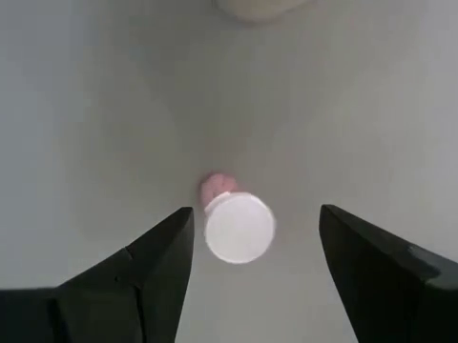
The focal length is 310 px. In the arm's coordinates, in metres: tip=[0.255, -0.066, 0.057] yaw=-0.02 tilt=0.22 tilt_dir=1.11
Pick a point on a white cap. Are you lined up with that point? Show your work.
White cap: pixel (239, 227)
Spot straight below the gripper: (259, 214)
Error right in the picture ~ -0.007 m
Error up in the picture ~ -0.005 m
Picture right, in the arm's axes = (cos(yaw), sin(yaw)) = (cos(-0.02), sin(-0.02)) = (1.000, -0.020)
Picture up, in the arm's axes = (-sin(yaw), cos(yaw)) = (0.020, 1.000)
Move = error right * picture right + error up * picture up = -0.007 * (1.000, -0.020) + (-0.005) * (0.020, 1.000) = (-0.007, -0.005) m
New position = tip + move = (0.255, -0.066) + (-0.007, -0.005) = (0.248, -0.071) m
Length of the move = sqrt((-0.007)**2 + (-0.005)**2) = 0.009 m
Lined up (within 0.02 m)? 0.009 < 0.02, so yes
